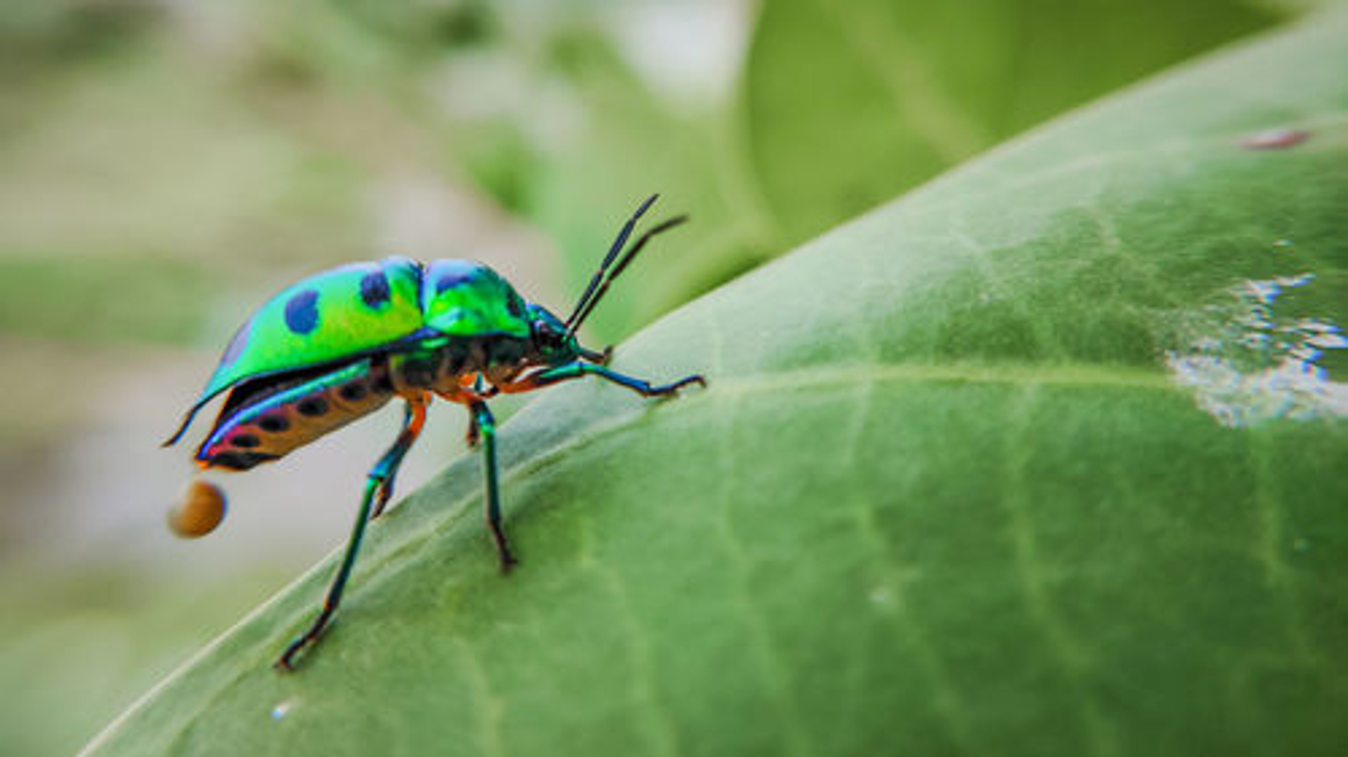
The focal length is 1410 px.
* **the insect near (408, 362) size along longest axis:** 2.0 cm
